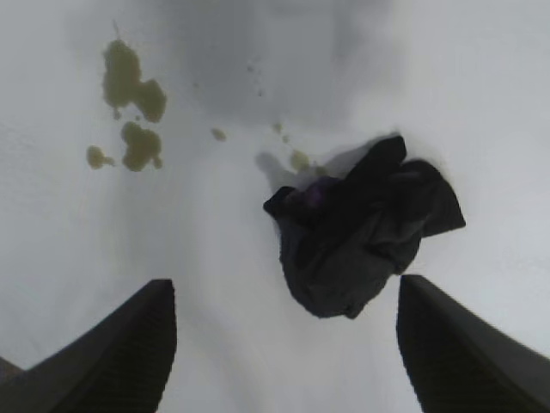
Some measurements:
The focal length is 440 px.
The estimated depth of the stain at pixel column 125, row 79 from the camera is 10.7 inches.
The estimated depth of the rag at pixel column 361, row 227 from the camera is 8.3 inches.
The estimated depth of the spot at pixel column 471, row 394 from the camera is 3.2 inches.
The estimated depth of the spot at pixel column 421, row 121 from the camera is 9.0 inches.
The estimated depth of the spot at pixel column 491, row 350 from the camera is 3.2 inches.
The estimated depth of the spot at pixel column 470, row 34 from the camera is 8.3 inches.
